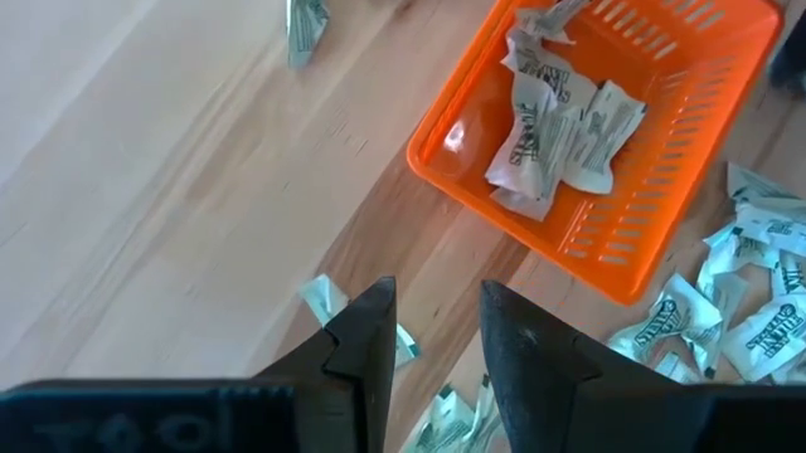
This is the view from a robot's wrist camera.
Query: Would you say the orange tray at pixel <681, 49> or the stray packet at pixel <617, 112> is farther from the gripper's fingertips?
Result: the orange tray
Query: what sideways direction should the sweetener packet at pixel <681, 312> move in to be centred in the image horizontally?
Result: left
Query: Which vertical direction in the frame moves the gripper away from the sweetener packet at pixel <681, 312>?
Result: up
